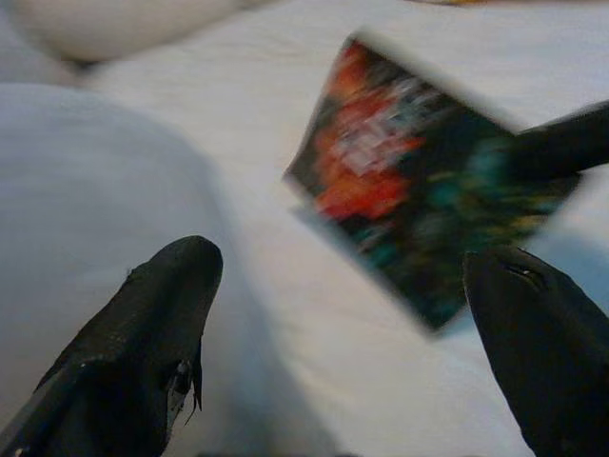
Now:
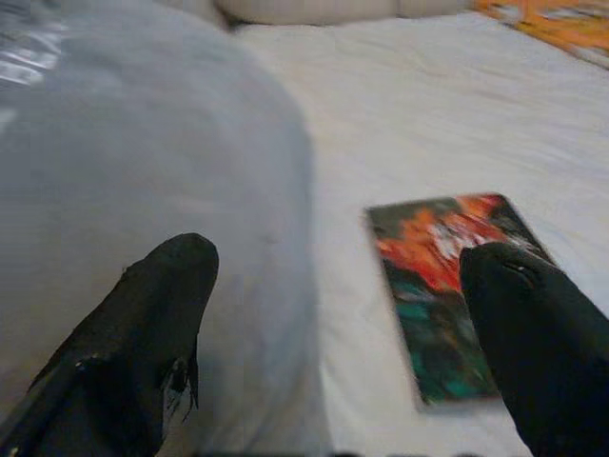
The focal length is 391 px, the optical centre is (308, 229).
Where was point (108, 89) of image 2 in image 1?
out of view
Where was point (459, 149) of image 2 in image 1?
hidden
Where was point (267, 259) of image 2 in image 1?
hidden
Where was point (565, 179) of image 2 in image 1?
hidden
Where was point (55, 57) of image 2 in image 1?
out of view
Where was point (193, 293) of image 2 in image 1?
on the gripper
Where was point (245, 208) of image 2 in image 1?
hidden
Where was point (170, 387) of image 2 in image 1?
on the gripper
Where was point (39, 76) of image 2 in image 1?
out of view
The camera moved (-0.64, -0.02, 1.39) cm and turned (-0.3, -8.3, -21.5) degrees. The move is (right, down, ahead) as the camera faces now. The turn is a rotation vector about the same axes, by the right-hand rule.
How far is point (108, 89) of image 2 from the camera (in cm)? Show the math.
Match in image 1: out of view, so can't triangulate
Depth by eye ≈ 20.4 cm
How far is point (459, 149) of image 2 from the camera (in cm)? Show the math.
Match in image 1: hidden, so can't triangulate
Depth by eye ≈ 53.3 cm
